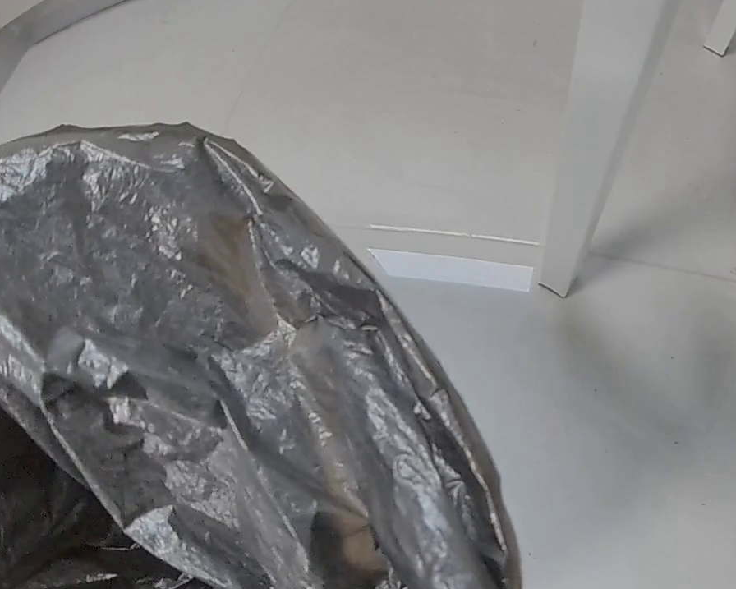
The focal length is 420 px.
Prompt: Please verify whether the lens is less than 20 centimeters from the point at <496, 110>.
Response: no

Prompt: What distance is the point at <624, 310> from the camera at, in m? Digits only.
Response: 0.301

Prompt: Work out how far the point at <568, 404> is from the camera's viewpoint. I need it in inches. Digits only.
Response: 11.5

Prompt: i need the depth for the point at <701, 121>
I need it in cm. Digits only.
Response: 33.7

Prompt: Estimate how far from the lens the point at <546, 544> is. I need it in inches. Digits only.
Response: 10.3

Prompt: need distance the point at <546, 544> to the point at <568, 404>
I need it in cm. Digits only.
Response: 11.1

